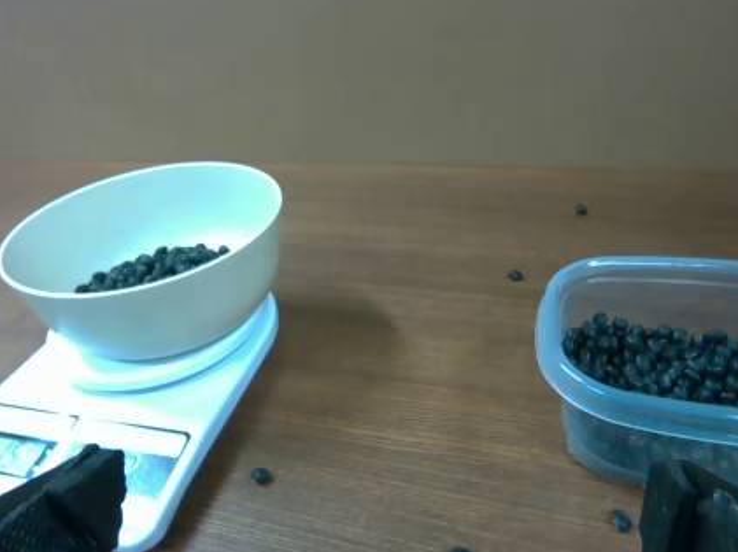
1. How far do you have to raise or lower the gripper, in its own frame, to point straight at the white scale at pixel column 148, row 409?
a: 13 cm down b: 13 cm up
a: 13 cm down
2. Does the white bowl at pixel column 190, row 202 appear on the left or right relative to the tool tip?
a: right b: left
b: left
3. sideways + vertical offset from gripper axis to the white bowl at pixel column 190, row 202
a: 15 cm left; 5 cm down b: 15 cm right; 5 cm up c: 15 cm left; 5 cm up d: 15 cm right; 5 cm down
a: 15 cm left; 5 cm down
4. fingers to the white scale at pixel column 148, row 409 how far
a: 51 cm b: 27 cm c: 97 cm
b: 27 cm
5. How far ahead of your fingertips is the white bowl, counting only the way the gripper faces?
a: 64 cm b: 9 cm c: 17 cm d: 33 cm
d: 33 cm
